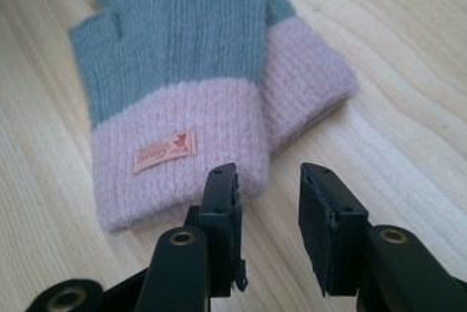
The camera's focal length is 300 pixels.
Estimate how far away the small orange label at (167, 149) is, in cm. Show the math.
Physical size ≈ 3.0 cm
Edge pixels: (134, 160), (195, 141)
Size in pixels = sqrt((195 - 134)^2 + (160 - 141)^2) = 64 px
Distance = focal length * physical size / size in pixels = 300 * 3.0 / 64 = 14.1 cm
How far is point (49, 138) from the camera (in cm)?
16.6
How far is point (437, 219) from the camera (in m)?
0.14
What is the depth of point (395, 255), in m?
0.06
